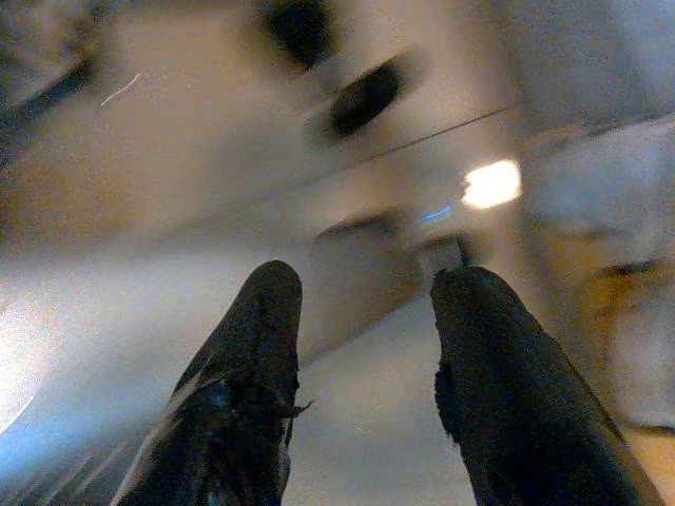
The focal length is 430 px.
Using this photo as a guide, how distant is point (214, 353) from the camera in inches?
2.75

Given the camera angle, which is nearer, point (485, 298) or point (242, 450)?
point (242, 450)

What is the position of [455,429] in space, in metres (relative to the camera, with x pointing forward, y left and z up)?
(0.074, -0.021, -0.031)

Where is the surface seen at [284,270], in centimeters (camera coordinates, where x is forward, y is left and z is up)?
(9.9, 1.2, -0.4)

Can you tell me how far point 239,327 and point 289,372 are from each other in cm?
1.2

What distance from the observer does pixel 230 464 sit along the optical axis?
59 mm

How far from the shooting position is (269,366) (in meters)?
0.068

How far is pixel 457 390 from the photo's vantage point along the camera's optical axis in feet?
0.241

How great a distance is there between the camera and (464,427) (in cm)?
6.9

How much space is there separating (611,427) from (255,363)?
0.054m

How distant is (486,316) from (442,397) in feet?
0.064

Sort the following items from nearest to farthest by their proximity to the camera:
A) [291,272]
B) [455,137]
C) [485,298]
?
[485,298]
[291,272]
[455,137]

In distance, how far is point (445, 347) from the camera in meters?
0.085

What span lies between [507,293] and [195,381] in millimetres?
61

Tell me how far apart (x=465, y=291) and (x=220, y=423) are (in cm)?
5.2

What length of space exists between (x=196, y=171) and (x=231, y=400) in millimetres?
830

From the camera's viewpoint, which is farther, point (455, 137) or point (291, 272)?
point (455, 137)

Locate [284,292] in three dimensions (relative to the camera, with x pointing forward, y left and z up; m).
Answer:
(0.087, 0.010, -0.008)

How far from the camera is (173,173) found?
2.720 ft

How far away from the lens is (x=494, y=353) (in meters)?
0.069

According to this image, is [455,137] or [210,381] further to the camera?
[455,137]

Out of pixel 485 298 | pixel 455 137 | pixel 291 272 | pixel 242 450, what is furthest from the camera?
pixel 455 137

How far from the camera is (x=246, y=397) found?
0.207 feet
